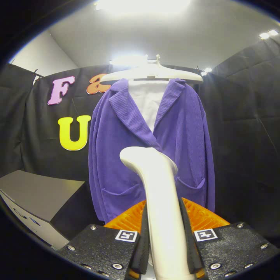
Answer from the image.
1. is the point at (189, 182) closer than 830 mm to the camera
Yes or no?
yes
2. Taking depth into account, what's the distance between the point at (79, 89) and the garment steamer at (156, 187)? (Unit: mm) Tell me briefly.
Roughly 1129 mm in a straight line.
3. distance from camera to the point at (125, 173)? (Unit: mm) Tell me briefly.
365 mm.
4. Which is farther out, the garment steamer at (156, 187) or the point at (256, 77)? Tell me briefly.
Farther: the point at (256, 77)
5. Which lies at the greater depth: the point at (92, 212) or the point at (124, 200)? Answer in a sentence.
The point at (92, 212) is further away.
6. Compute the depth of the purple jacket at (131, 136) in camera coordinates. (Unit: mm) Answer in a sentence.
I'd estimate 362 mm.
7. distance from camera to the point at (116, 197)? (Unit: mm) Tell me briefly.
Roughly 356 mm.
